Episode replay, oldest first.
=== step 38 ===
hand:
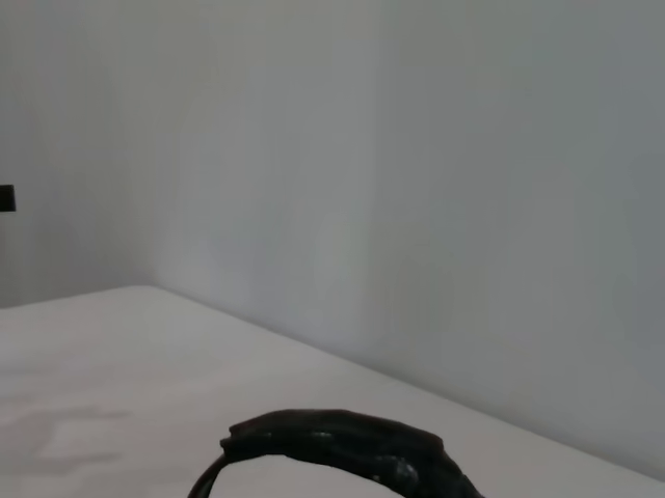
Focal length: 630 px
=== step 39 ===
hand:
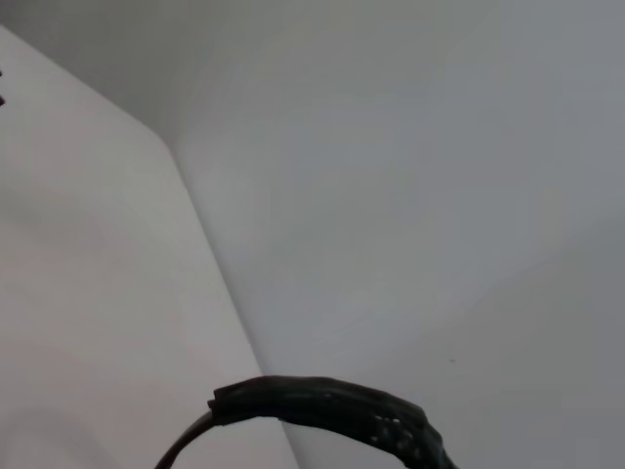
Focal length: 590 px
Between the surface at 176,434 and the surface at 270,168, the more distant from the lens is the surface at 270,168.
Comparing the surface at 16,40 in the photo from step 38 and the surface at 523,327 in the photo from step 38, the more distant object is the surface at 16,40 in the photo from step 38.
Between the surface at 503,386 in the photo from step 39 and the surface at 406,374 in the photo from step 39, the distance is 8.1cm.
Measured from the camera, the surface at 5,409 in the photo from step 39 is 30.4cm away.
